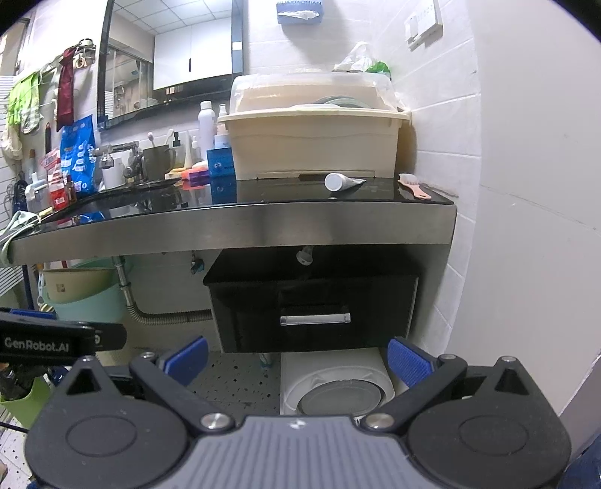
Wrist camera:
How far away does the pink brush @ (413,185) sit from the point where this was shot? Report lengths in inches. ~20.0 inches.
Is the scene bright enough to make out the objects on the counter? Yes, the scene is brightly lit and the objects on the counter can be made out.
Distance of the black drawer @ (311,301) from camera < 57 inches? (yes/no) Yes.
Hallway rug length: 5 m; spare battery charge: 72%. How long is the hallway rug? The hallway rug is 5 m long.
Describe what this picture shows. A robot gripper with blue pads faces a cluttered bathroom counter holding toiletries and a large cream bin, with a black drawer unit below and a mirror above.
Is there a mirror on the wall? Yes, there is.
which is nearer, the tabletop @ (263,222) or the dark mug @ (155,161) The tabletop.
